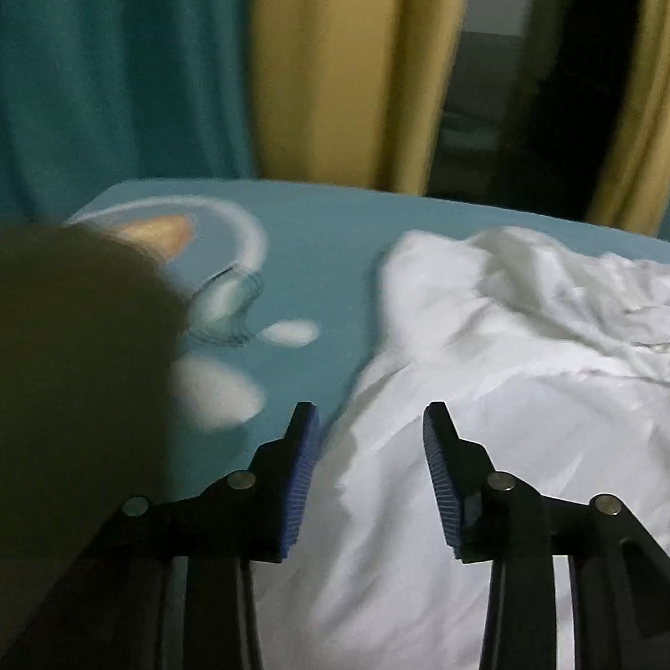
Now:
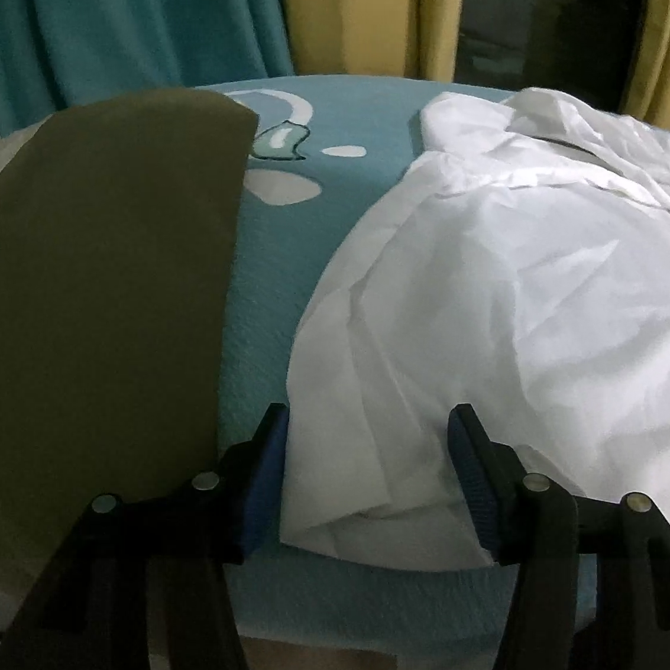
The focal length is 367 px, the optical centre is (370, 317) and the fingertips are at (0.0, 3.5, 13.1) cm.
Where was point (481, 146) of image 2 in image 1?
[444, 326]
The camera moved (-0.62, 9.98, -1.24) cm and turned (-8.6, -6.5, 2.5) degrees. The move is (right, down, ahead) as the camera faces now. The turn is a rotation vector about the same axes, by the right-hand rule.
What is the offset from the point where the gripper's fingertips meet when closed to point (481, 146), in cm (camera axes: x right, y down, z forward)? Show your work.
Same point in image 1: (444, 326)
Lens distortion: too large to triangulate
Estimated depth ≈ 26.4 cm
Right of the camera ≈ 9.0 cm
Down from the camera ≈ -13.8 cm
Offset = (right, down, depth) − fingertips = (9.0, -13.8, 26.4) − (0.0, 3.5, 13.1) = (9.0, -17.3, 13.3) cm
Between the fingers? no
